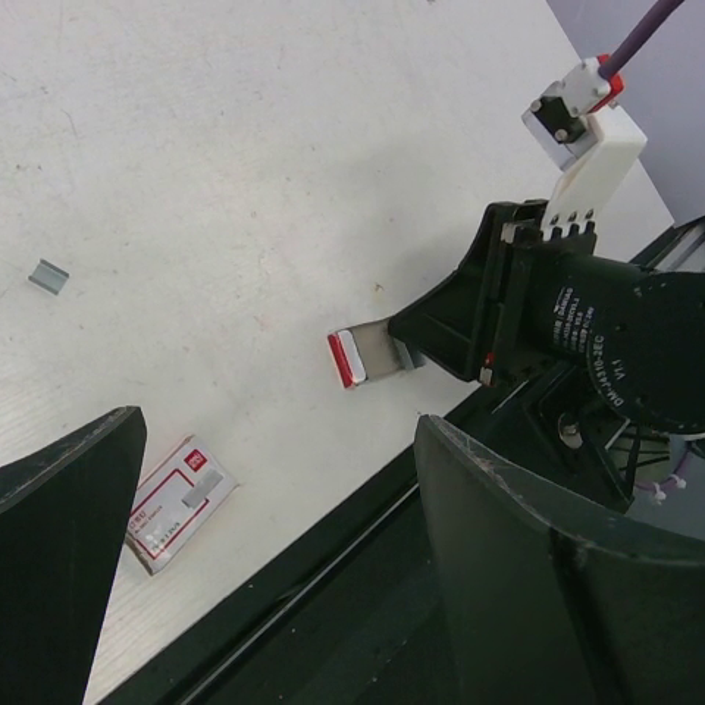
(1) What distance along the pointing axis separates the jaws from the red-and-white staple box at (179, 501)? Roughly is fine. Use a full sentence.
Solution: The remaining forward travel before the fingers are even with the red-and-white staple box at (179, 501) is 6 cm.
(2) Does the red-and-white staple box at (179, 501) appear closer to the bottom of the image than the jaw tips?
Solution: Yes.
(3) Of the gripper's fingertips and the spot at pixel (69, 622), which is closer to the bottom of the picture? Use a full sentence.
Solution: The spot at pixel (69, 622) is nearer the bottom of the picture than the gripper's fingertips.
